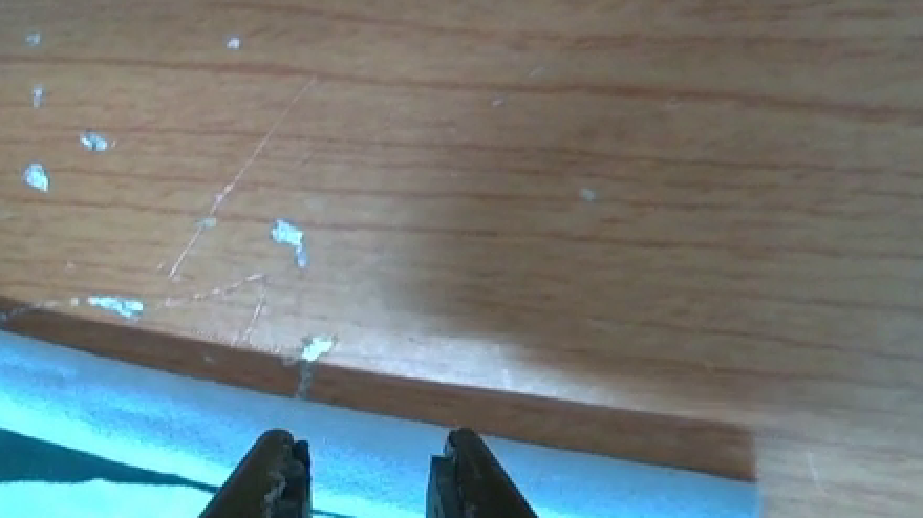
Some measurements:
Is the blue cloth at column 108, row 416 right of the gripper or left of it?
Going by the photo, left.

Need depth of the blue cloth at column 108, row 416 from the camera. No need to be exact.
Looks like 5 inches.

